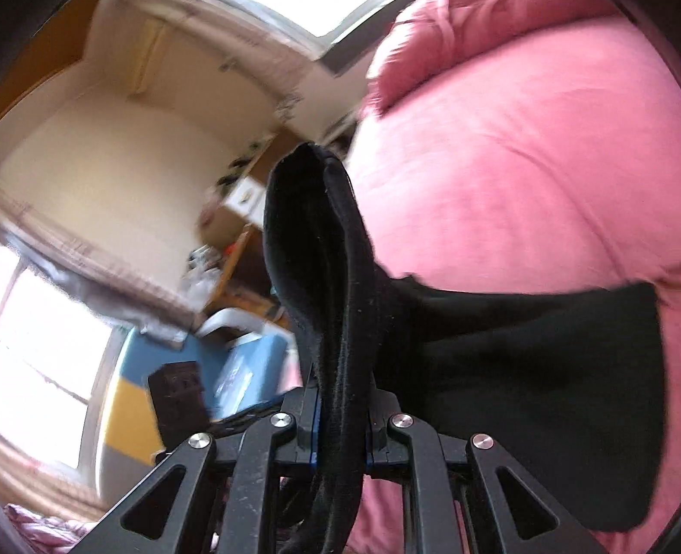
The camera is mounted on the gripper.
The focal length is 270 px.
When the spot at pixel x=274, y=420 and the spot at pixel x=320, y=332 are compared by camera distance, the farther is the spot at pixel x=320, y=332.
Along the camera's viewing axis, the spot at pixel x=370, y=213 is 572 millimeters out.
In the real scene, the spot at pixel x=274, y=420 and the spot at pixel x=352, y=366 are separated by 31 millimeters, point to point.
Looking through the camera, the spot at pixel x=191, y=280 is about 1424 millimeters away.
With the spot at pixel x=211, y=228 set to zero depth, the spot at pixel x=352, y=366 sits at -1523 millimeters.
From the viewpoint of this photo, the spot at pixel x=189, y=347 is 1272 millimeters away.
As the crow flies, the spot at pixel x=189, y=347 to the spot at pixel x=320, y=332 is 1487 millimeters.
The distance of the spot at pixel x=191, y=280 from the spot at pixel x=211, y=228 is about 381 millimeters.
